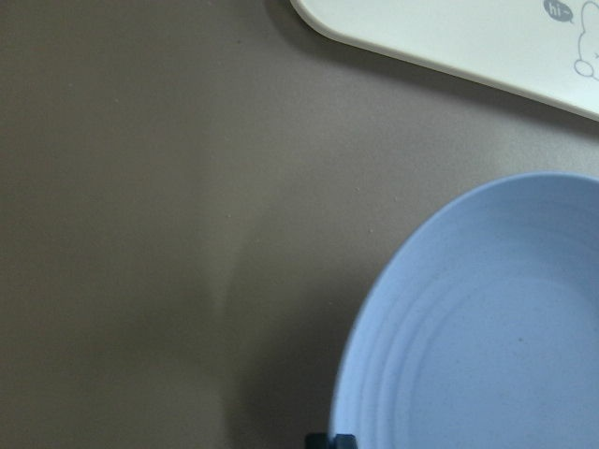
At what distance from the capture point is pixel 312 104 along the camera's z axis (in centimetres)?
22.7

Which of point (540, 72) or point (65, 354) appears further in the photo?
point (540, 72)

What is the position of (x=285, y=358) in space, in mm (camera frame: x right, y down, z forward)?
(-7, 62, 205)

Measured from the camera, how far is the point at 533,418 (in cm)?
19.8

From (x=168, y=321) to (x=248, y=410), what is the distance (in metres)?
0.054

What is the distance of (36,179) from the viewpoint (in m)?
0.178

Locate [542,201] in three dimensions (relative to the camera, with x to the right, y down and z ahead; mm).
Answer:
(106, -11, 190)

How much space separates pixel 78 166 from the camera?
0.605 ft

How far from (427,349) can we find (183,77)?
0.544 ft

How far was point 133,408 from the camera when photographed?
180mm

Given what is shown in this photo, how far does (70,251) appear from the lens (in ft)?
0.588

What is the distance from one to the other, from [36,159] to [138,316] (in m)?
0.077

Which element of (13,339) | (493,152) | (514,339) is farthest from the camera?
(493,152)

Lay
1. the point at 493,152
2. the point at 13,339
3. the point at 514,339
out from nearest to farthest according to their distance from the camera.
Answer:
the point at 13,339
the point at 514,339
the point at 493,152

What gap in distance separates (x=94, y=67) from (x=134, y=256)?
0.085m

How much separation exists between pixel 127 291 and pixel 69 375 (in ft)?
0.128

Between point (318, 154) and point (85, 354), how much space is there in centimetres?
14.0

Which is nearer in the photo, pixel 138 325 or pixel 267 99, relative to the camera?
pixel 138 325

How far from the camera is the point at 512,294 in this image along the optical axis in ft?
0.651

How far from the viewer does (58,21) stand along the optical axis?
189mm

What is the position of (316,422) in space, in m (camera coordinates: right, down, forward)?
(0.008, 0.093, 0.207)

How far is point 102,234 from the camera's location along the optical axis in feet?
0.605

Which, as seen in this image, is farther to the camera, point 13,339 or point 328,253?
point 328,253
